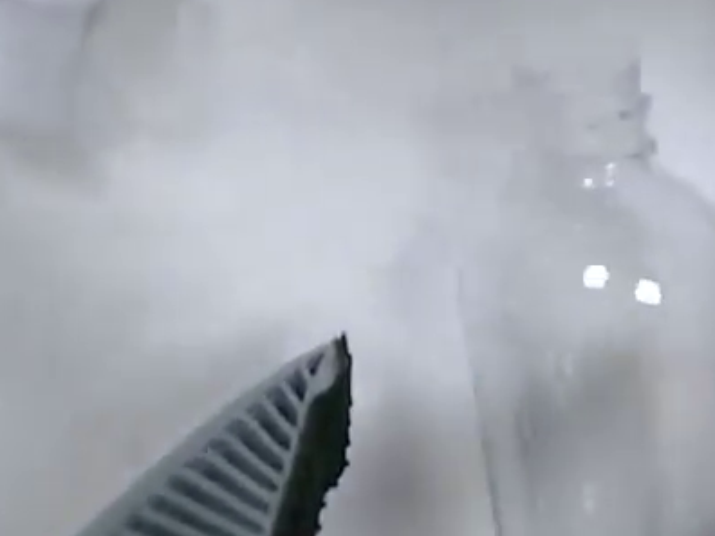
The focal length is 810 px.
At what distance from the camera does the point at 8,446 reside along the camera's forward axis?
0.573 ft

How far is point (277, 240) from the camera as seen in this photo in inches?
6.13

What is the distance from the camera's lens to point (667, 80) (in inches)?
5.52

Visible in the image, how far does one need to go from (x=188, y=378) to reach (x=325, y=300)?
0.033 m

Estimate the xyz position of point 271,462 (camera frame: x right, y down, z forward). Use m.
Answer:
(-0.011, 0.025, 0.105)

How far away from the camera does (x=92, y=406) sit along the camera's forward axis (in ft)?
0.560

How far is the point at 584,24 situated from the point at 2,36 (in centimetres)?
10.0

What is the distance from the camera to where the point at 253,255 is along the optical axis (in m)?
0.157

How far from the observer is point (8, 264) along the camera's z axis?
0.162 meters

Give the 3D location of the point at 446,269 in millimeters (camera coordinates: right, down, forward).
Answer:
(17, 0, 155)

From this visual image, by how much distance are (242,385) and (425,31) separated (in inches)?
3.08

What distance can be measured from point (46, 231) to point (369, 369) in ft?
0.220

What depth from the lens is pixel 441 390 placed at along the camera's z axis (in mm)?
164

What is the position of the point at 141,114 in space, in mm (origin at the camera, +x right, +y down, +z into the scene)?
(-39, -28, 150)

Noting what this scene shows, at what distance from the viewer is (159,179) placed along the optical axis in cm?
15.4

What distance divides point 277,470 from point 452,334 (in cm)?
6.4

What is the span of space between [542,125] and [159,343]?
8.5cm

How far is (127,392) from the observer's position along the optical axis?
169 millimetres
